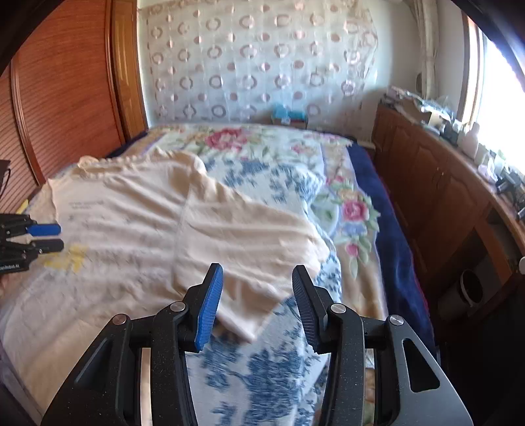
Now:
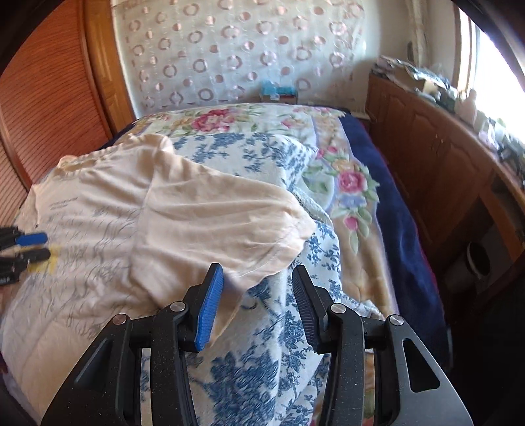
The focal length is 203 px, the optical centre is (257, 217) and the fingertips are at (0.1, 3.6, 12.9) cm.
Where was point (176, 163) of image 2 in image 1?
[211, 185]
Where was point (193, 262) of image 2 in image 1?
[235, 276]
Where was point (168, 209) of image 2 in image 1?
[206, 227]
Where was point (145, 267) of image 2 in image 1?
[190, 277]
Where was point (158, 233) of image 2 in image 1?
[198, 247]
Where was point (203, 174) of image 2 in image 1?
[238, 199]
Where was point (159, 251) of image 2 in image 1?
[202, 264]
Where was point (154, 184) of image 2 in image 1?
[190, 202]
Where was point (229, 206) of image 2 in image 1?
[262, 231]
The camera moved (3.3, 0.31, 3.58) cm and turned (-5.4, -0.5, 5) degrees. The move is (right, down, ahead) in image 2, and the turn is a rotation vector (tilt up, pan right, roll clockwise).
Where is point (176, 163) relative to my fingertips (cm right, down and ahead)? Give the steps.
Match in image 1: (211, 185)
Lens distortion: too large to triangulate
Estimated depth ≈ 21.9 cm
Right of the camera ≈ -9.5 cm
Down from the camera ≈ -6.4 cm
Offset = (right, down, depth) − fingertips = (-9.5, -6.4, 21.9) − (0.1, 3.6, 12.9) = (-9.6, -10.0, 9.0) cm
Between the fingers? no
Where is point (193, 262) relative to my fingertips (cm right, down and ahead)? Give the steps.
Match in image 1: (235, 276)
Lens distortion: small
Corrected for the turn = (235, 276) rotated by (5.4, 0.5, -5) degrees = (242, 257)
Shift in x = 242 − 193 = 49 px
Pixels from centre = 242 − 257 = -15 px
Depth = (focal length × move right − pixels from centre × move ahead) / shift = (203 × 3.3 − (-15) × 3.58) / 49 = (669.9 − (-53.7)) / 49 = 723.6 / 49 = 14.8 cm
Right of the camera ≈ -4.9 cm
Down from the camera ≈ 3.5 cm
Offset = (right, down, depth) − fingertips = (-4.9, 3.5, 14.8) − (0.1, 3.6, 12.9) = (-5.0, -0.1, 1.9) cm
Between the fingers? no
